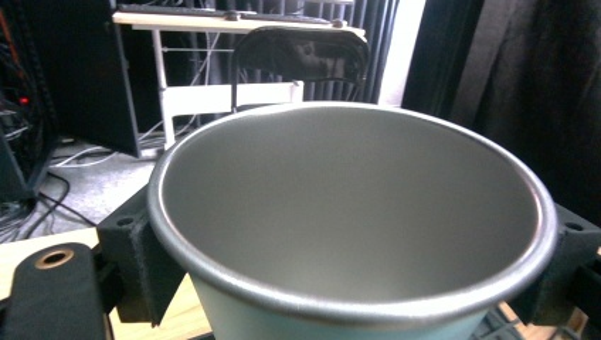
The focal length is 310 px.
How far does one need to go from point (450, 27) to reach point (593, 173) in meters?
0.730

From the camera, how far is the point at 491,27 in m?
1.214

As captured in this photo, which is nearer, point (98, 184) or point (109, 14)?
point (109, 14)

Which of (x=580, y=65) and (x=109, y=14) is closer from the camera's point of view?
(x=580, y=65)

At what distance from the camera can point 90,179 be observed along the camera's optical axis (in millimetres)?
1498

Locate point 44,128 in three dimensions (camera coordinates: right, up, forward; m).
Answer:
(-1.318, 0.218, 1.571)

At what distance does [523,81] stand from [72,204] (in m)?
1.928

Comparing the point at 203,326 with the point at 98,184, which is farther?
the point at 98,184

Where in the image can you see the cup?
(355, 213)

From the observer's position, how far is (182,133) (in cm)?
195.0

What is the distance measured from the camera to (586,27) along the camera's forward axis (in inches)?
39.69

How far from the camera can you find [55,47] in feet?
4.564

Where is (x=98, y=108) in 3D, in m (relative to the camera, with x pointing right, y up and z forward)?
(-0.957, 0.294, 1.446)

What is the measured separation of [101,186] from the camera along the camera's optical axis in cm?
145.9

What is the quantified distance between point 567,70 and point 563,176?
37.4cm

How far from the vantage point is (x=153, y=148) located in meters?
1.823

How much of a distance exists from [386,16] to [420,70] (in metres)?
0.900

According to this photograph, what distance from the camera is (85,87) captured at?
1422mm
